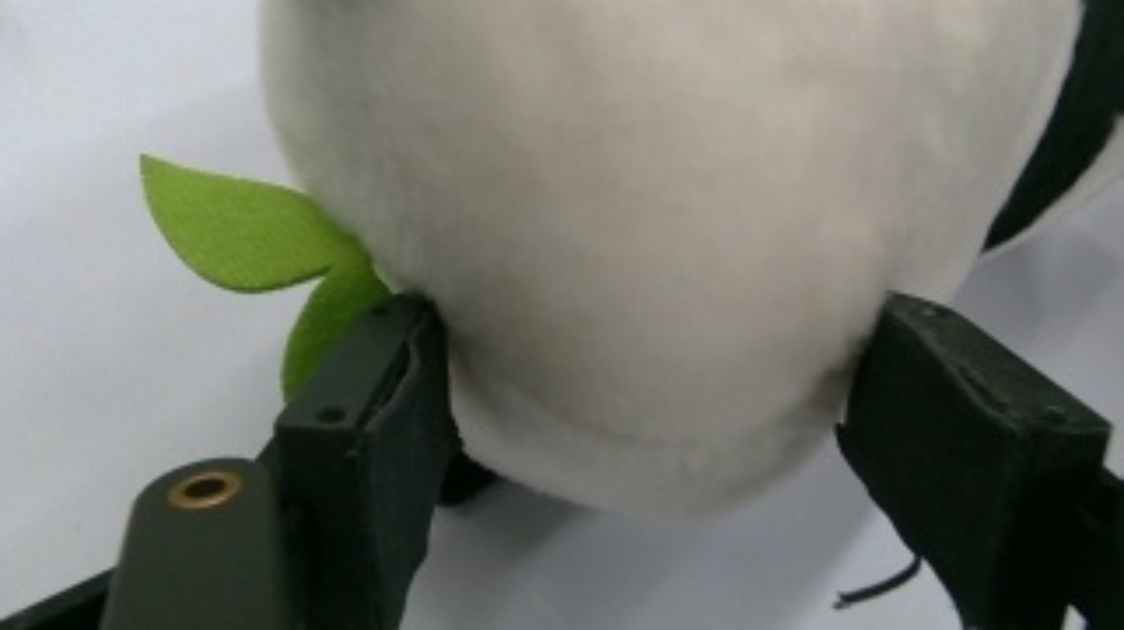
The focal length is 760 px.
Carrying the felt green leaf near (253, 236) to the panda plush toy near (674, 113) means a horizontal move to the right in the frame.
In image terms, the vertical direction the panda plush toy near (674, 113) must move to reach the felt green leaf near (253, 236) is down.
